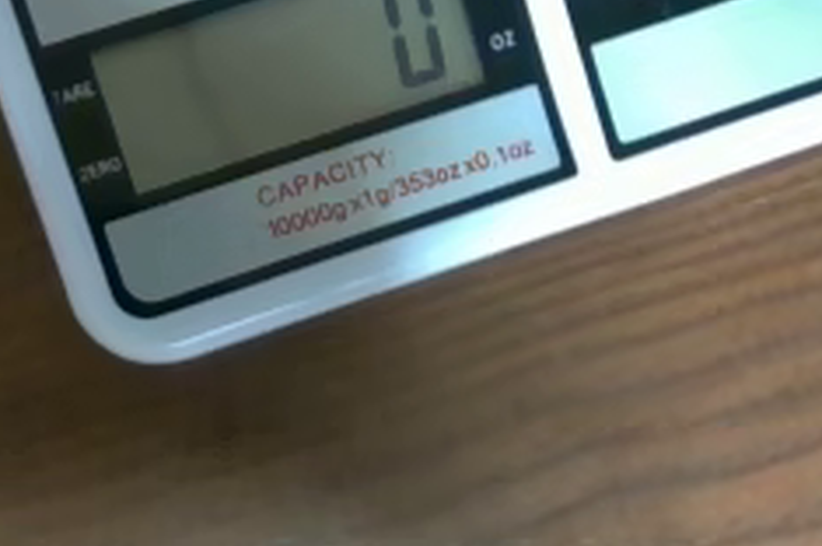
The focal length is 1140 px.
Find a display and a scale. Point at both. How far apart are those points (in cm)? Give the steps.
Display: pixel (344, 50), depth: about 15.6 cm
Scale: pixel (421, 1), depth: about 15.7 cm
Gap in the image plane: about 1.3 cm
Depth gap = 15.7 - 15.6 = 0.1 cm
Straight-line distance = sqrt(gap in the image plane^2 + depth gap^2) = sqrt(1.3^2 + 0.1^2) = 1.3 cm
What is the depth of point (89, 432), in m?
0.168
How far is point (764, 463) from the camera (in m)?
0.178
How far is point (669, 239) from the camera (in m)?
0.178
